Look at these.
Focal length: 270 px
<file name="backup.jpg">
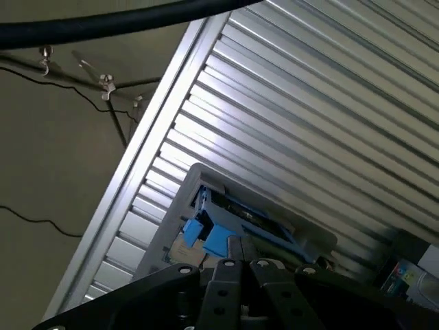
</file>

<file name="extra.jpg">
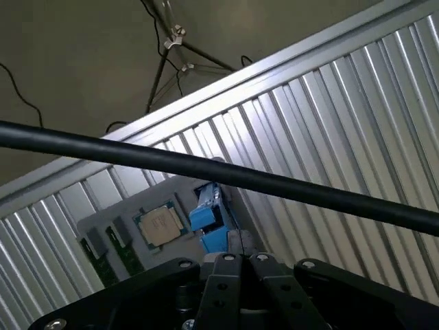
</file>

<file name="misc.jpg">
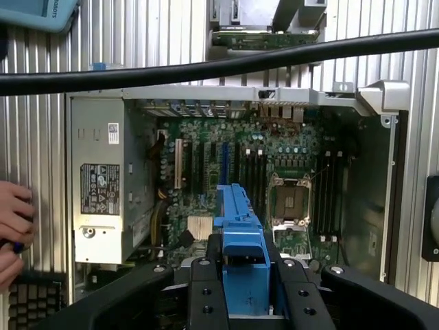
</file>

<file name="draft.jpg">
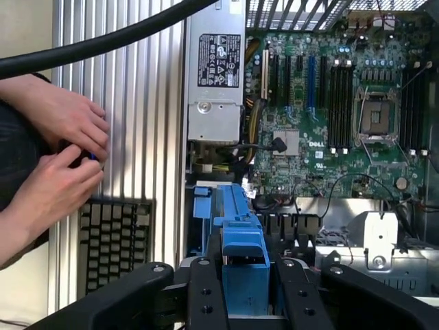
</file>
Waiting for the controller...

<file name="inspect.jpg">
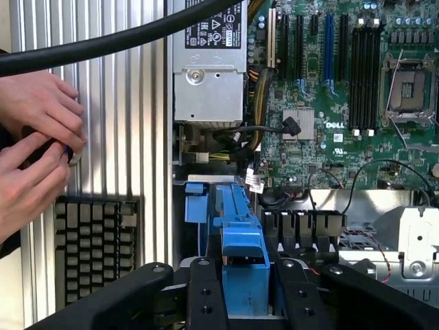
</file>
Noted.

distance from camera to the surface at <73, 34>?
40.9 centimeters
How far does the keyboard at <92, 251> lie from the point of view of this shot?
39.8 centimeters
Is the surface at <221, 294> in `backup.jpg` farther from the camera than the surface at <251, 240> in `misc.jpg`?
nope
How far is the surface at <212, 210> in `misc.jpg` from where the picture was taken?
48.6 centimeters
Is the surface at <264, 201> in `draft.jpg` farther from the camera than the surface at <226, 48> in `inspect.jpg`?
yep
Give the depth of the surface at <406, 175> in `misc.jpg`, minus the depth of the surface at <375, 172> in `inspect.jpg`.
9.5 centimeters
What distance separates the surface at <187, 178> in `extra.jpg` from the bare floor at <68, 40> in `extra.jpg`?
115.3 centimeters
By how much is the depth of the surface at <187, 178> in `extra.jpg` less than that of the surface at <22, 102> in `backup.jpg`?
82.0 centimeters
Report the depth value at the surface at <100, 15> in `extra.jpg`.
112.8 centimeters
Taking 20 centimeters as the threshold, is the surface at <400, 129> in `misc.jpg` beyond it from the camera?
yep
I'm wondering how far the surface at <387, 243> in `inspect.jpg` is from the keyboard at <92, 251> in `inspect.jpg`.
40.6 centimeters
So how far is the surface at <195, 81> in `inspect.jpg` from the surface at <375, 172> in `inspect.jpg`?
30.5 centimeters
